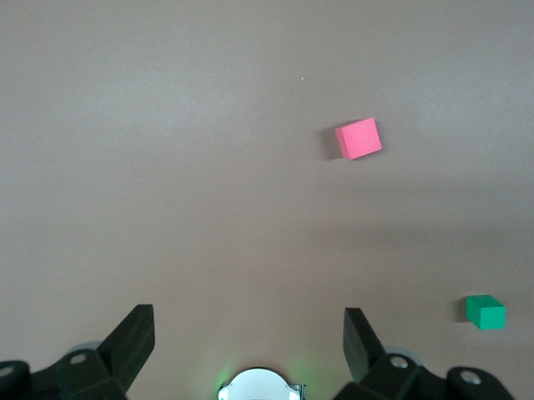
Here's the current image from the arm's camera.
Q: What is the distance between the camera and the pink cube at column 359, row 139 (mm)? Number only.
A: 573
Q: How wide is the pink cube at column 359, row 139, so I know how far to open the claw (mm)? Number only.
A: 70
Q: Any idea how far the pink cube at column 359, row 139 is from the green cube at column 485, row 312 (mm)? Number only.
A: 436
